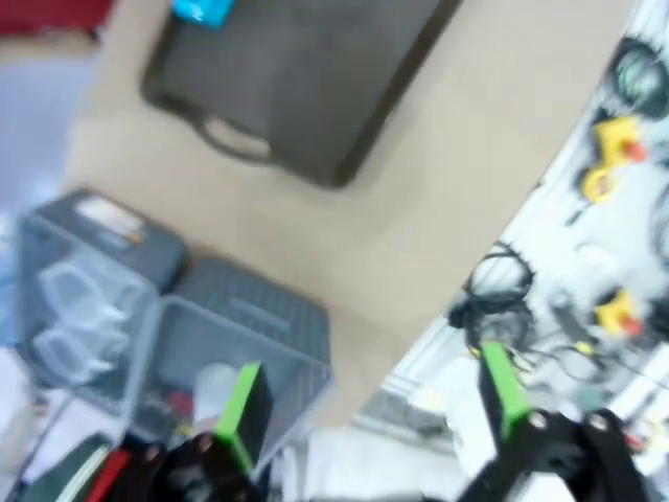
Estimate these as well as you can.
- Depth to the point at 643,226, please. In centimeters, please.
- About 61.1 centimeters
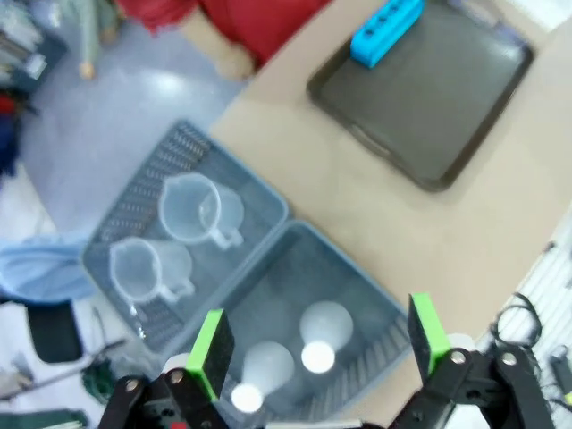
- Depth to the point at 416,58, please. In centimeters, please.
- About 49.6 centimeters
